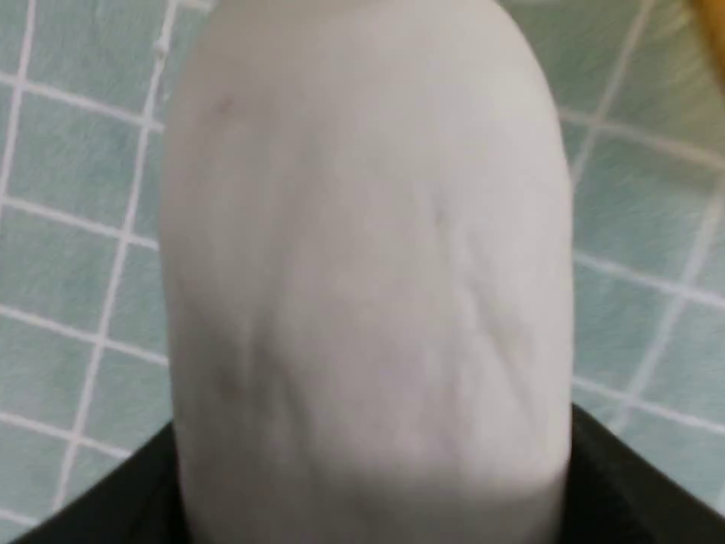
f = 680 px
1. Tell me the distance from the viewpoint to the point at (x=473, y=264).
Approx. 7.4 cm.
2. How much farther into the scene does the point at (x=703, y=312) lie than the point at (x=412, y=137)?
Approx. 15.6 cm.
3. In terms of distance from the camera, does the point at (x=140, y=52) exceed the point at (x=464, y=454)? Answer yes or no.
Yes.
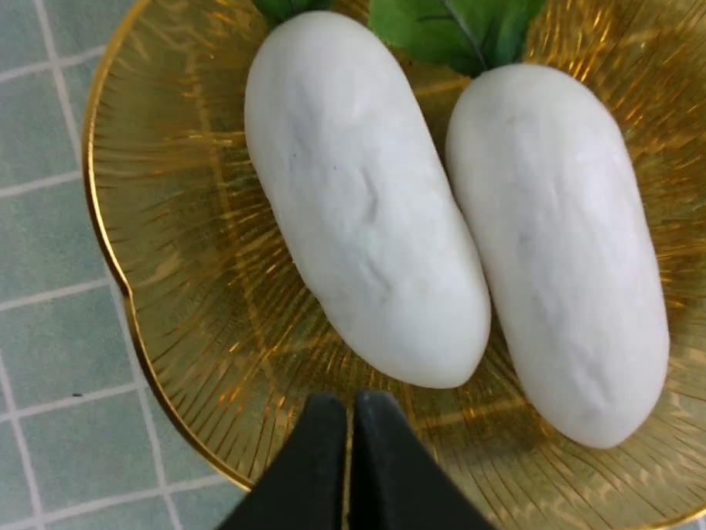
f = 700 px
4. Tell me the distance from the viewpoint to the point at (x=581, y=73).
Approx. 25.2 cm.
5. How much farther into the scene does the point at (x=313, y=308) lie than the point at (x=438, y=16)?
Approx. 3.9 cm.
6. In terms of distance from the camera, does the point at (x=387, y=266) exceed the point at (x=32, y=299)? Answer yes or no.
No.
